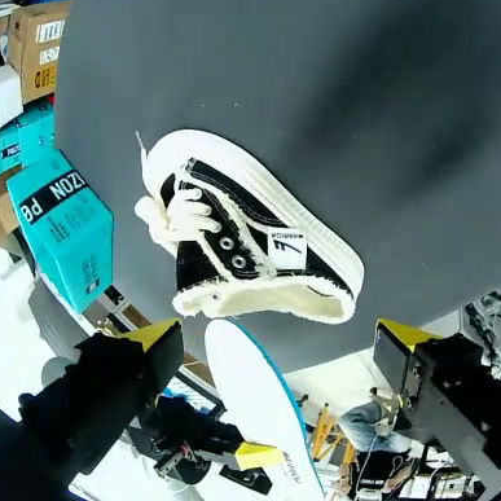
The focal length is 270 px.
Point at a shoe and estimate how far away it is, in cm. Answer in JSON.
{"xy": [251, 251], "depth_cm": 21.1}
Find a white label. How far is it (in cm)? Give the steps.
Pixel: (286, 242)
Endpoints: (287, 228), (287, 268)
Size in the image = 268 − 228 = 40 px
True size ≈ 3.3 cm
Distance = focal length × true size / size in the image = 270 × 3.3 / 40 = 22.3 cm
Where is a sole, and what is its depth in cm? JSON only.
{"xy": [183, 145], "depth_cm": 24.2}
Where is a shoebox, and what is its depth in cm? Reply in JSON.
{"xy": [65, 220], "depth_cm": 38.3}
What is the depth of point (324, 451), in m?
2.403
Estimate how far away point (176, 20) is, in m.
0.205
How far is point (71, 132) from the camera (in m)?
0.388
